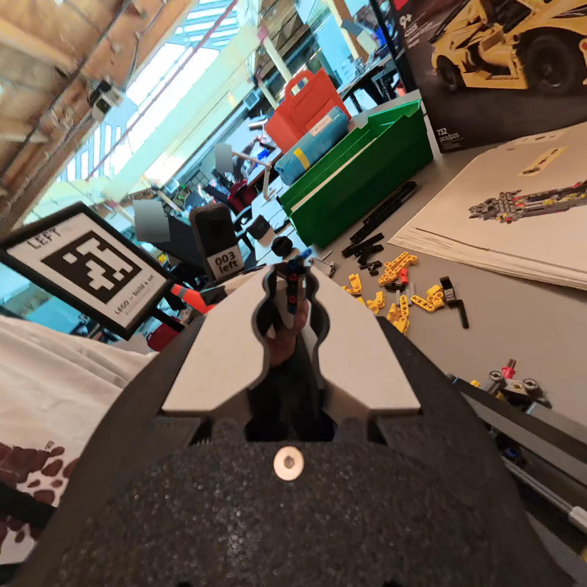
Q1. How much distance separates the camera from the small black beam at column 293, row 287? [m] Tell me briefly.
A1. Approximately 0.15m.

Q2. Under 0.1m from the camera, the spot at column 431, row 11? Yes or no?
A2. No

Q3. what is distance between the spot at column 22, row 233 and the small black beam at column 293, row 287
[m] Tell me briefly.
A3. Straight line: 0.71m.

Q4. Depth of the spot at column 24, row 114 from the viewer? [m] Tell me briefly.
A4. 3.57m, roughly.

